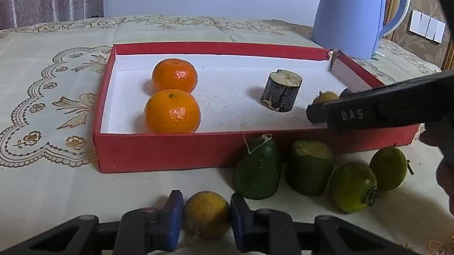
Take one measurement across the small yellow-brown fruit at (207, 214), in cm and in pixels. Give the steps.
True size ~ 2.6 cm
Edges: (207, 190), (207, 239)
Size in pixels = 239 - 190 = 49 px
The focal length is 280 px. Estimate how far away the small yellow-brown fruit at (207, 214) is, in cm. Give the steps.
Depth = focal length * true size / size in pixels = 280 * 2.6 / 49 = 14.9 cm
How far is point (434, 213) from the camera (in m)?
0.172
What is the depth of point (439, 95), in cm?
10.9
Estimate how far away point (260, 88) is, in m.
0.319
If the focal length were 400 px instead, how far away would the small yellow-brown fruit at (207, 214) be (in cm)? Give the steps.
Depth = focal length * true size / size in pixels = 400 * 2.6 / 49 = 21.2 cm
